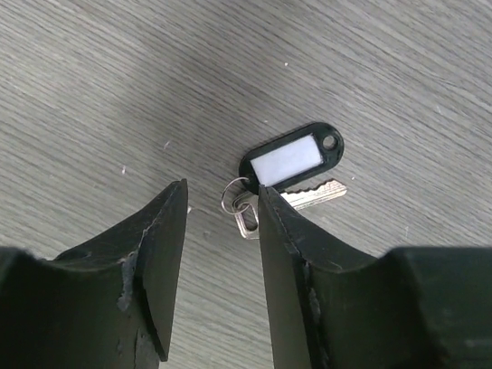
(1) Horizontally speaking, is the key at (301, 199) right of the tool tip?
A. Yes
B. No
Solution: A
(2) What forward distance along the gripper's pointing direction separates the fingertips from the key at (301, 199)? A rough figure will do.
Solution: 6mm
